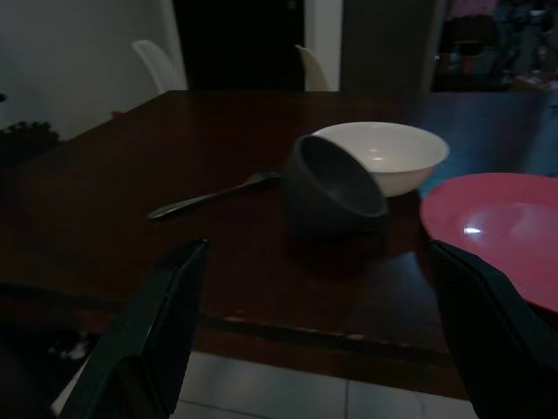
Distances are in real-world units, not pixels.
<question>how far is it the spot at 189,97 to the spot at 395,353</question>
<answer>727 mm</answer>
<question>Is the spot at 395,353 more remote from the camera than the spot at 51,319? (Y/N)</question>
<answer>N</answer>
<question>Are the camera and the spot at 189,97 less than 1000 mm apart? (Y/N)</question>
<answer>Y</answer>
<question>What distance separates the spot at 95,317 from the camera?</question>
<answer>265 mm</answer>
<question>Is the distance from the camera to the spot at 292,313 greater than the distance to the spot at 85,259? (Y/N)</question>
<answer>N</answer>
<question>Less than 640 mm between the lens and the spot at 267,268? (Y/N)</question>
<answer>Y</answer>
